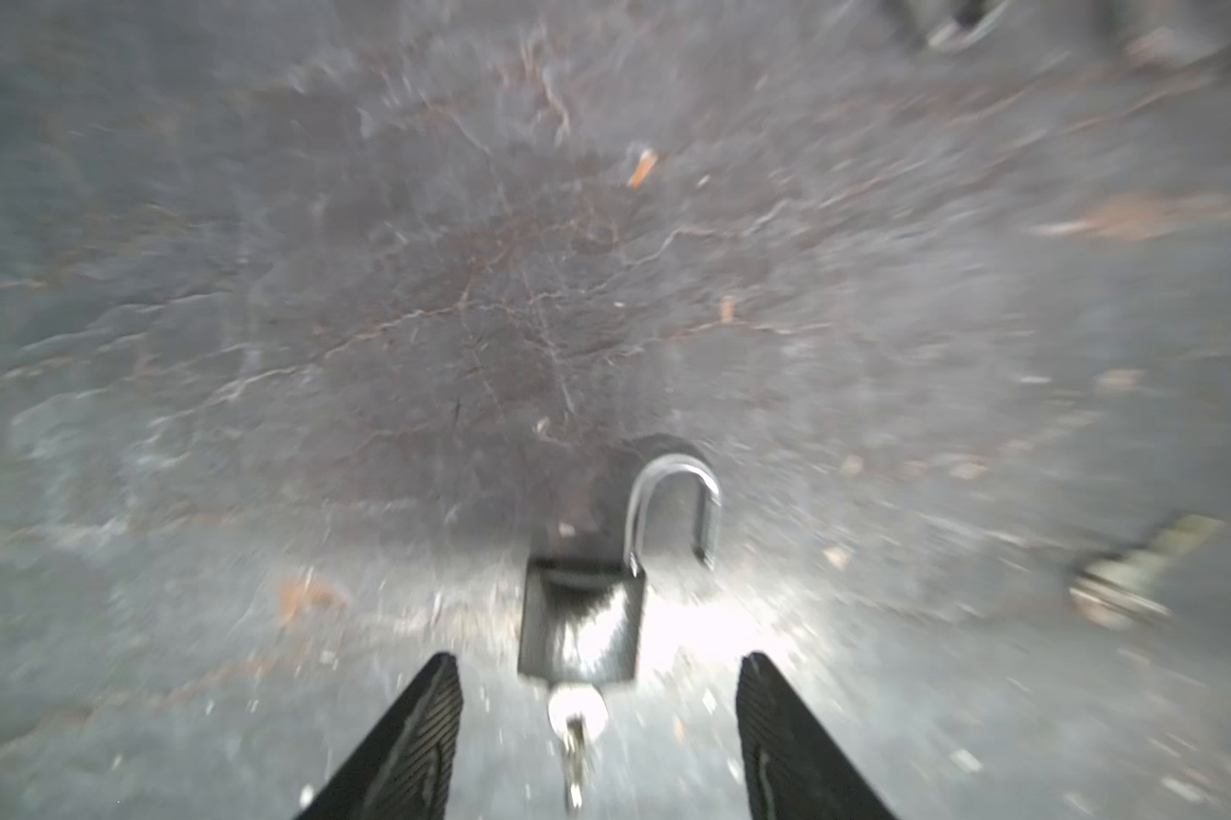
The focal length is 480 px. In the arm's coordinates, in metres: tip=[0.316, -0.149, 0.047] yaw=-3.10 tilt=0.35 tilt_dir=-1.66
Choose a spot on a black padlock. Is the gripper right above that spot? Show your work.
Black padlock: pixel (582, 596)
Where the gripper would land: (583, 605)
Gap right in the image ≈ 0.000 m
Gap up in the image ≈ 0.003 m
Image right, in the arm's axes = (cos(yaw), sin(yaw)) = (cos(-3.10), sin(-3.10)) = (-0.999, -0.042)
Image up, in the arm's axes = (-sin(yaw), cos(yaw)) = (0.042, -0.999)
Move = gap right * image right + gap up * image up = 0.000 * (-0.999, -0.042) + 0.003 * (0.042, -0.999) = (0.000, -0.003) m
Goal = tip + move = (0.316, -0.149) + (0.000, -0.003) = (0.316, -0.152) m
Length of the move = sqrt(0.000^2 + (-0.003)^2) = 0.003 m
Lined up (within 0.02 m)? 0.003 < 0.02, so yes
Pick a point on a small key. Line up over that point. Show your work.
Small key: pixel (578, 715)
Where the gripper would land: (583, 605)
Gap right in the image ≈ -0.002 m
Gap up in the image ≈ -0.037 m
Image right, in the arm's axes = (cos(yaw), sin(yaw)) = (cos(-3.10), sin(-3.10)) = (-0.999, -0.042)
Image up, in the arm's axes = (-sin(yaw), cos(yaw)) = (0.042, -0.999)
Move = gap right * image right + gap up * image up = -0.002 * (-0.999, -0.042) + (-0.037) * (0.042, -0.999) = (0.000, 0.037) m
Goal = tip + move = (0.316, -0.149) + (0.000, 0.037) = (0.316, -0.112) m
Length of the move = sqrt(0.000^2 + 0.037^2) = 0.037 m
Already lined up (within 0.02 m)? 0.037 >= 0.02, so no
